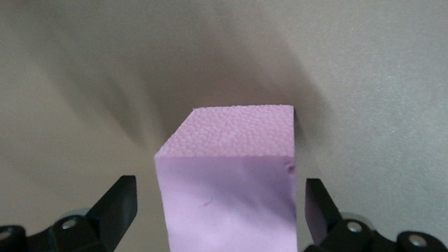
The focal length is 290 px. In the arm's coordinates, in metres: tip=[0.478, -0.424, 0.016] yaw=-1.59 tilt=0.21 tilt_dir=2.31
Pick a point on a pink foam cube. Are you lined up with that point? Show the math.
Pink foam cube: at (230, 201)
Going straight down, the gripper lands at: (221, 193)
Gap right in the image ≈ 0.013 m
Gap up in the image ≈ 0.021 m, after correcting for the viewing angle (in raw pixels, the point is below the landing spot)
Image right, in the arm's axes = (cos(yaw), sin(yaw)) = (cos(-1.59), sin(-1.59)) = (-0.019, -1.000)
Image up, in the arm's axes = (-sin(yaw), cos(yaw)) = (1.000, -0.019)
Move = gap right × image right + gap up × image up = 0.013 × (-0.019, -1.000) + 0.021 × (1.000, -0.019) = (0.021, -0.013) m
Goal = tip + move = (0.478, -0.424) + (0.021, -0.013) = (0.499, -0.437) m
Length of the move = √(0.021² + (-0.013)²) = 0.025 m
Lined up (within 0.02 m)? 0.025 ≥ 0.02, so no
